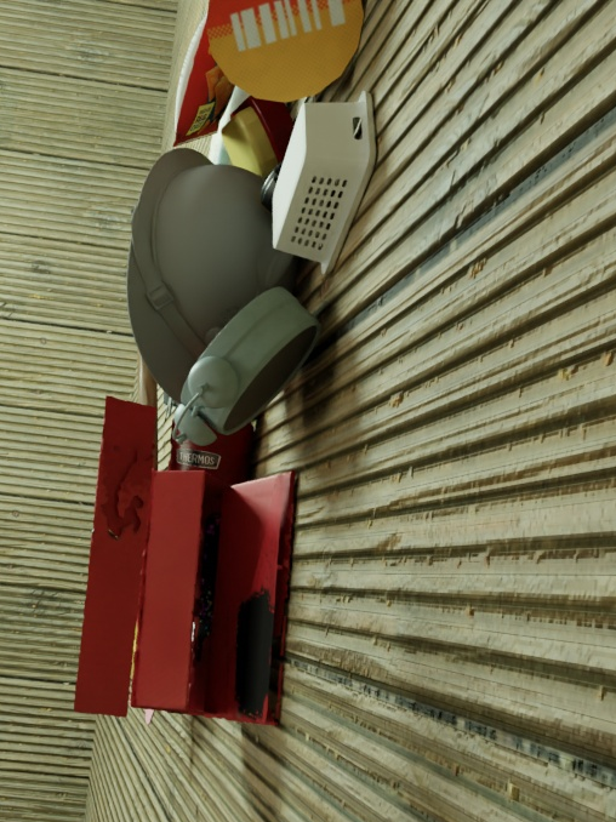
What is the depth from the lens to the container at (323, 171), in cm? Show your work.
Opposite edges: (364, 91), (309, 261)
Physical size parallel to the image plane ≈ 13.7 cm
Apparent size = sqrt((364 - 309)^2 + (261 - 91)^2) = 179 px
Focal length ≈ 1110 px
Distance from the camera = focal length * physical size / apparent size = 1110 * 13.7 / 179 = 85.0 cm
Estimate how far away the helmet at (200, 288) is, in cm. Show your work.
Opposite edges: (176, 148), (174, 398)
Physical size parallel to the image plane ≈ 22.6 cm
Apparent size = sqrt((176 - 174)^2 + (398 - 148)^2) = 250 px
Distance from the camera = focal length * physical size / apparent size = 1110 * 22.6 / 250 = 100.3 cm
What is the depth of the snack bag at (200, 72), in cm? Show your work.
Opposite edges: (207, 0), (199, 138)
Physical size parallel to the image plane ≈ 13.2 cm
Apparent size = sqrt((207 - 199)^2 + (138 - 0)^2) = 138 px
Distance from the camera = focal length * physical size / apparent size = 1110 * 13.2 / 138 = 106.2 cm
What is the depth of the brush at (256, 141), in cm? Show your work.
Opposite edges: (284, 103), (259, 176)
Physical size parallel to the image plane ≈ 7.6 cm
Apparent size = sqrt((284 - 259)^2 + (176 - 103)^2) = 77 px
Distance from the camera = focal length * physical size / apparent size = 1110 * 7.6 / 77 = 109.6 cm
